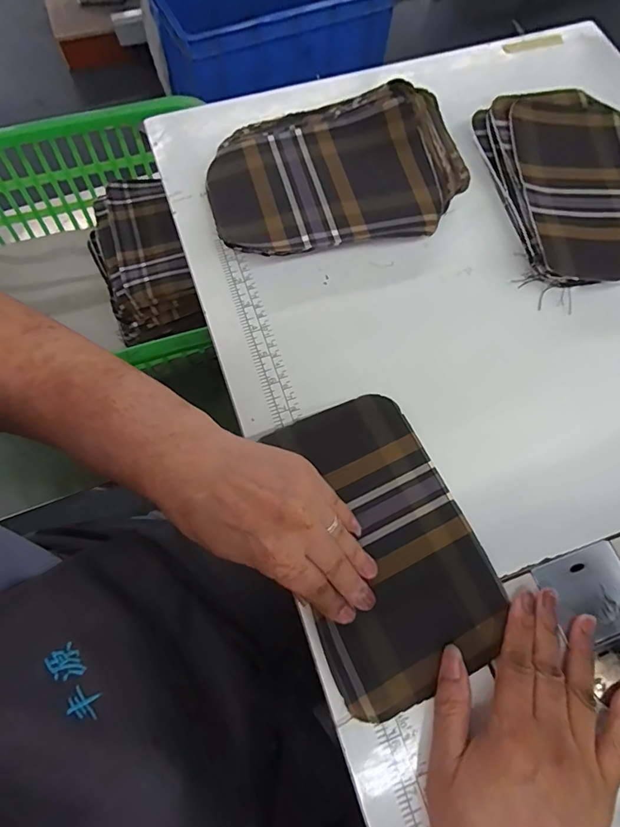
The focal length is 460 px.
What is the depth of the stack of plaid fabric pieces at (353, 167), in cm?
42.4
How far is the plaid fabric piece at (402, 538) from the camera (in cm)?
32.4
